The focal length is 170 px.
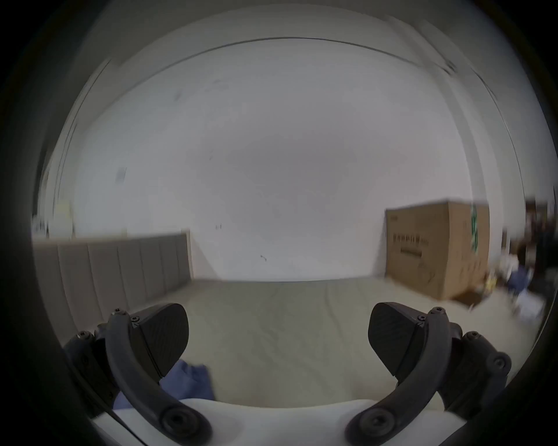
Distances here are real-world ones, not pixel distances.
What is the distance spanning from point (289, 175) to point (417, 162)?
3.866 feet

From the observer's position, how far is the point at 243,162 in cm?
116.0

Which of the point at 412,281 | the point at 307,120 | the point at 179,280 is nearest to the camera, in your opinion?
the point at 412,281

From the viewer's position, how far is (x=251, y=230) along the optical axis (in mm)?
1148

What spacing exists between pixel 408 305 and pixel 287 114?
1480mm

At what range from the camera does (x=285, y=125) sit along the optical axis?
1145mm

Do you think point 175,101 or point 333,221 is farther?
point 175,101

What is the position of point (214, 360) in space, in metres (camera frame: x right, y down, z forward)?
(-0.202, 0.425, 0.365)

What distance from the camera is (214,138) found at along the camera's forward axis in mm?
1179

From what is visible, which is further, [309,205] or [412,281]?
[309,205]

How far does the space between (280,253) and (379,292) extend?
2.236 ft

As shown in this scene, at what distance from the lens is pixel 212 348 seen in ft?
1.411

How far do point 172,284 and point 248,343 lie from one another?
723 mm

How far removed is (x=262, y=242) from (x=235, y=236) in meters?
0.202

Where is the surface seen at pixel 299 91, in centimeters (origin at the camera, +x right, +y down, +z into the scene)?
(17.6, -116.3, 114.2)

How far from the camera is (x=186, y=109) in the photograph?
120.7 centimetres

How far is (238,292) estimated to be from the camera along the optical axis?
0.994 meters

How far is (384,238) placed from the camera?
1.090 meters

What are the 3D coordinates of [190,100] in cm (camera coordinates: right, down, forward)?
(-90.5, -125.7, 120.8)

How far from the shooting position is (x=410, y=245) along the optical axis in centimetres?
76.0

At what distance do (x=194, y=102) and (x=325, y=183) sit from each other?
1496mm

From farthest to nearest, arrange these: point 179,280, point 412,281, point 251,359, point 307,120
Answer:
1. point 307,120
2. point 179,280
3. point 412,281
4. point 251,359

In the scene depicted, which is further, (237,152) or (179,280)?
(237,152)
